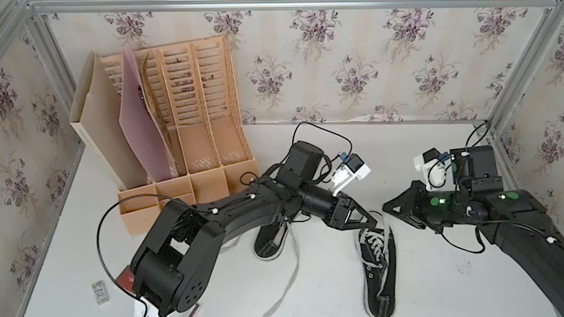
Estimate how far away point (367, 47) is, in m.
1.096
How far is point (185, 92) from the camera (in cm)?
116.1
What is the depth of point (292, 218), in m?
0.995
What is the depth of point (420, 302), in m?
0.903
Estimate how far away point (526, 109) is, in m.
1.155
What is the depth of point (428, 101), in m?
1.237
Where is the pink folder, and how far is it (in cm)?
(157, 163), 97.1 cm
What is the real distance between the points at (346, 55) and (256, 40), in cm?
23.9
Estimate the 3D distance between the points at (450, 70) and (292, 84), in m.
0.426
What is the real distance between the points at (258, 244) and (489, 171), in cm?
50.6
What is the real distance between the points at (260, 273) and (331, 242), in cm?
17.9
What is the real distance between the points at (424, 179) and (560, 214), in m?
0.506
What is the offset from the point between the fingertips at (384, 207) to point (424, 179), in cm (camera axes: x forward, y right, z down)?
-8.5, 4.8, -5.8
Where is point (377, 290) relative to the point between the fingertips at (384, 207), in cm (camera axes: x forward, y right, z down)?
4.8, -0.4, 17.7
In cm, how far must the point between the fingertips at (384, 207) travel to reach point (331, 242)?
19.7
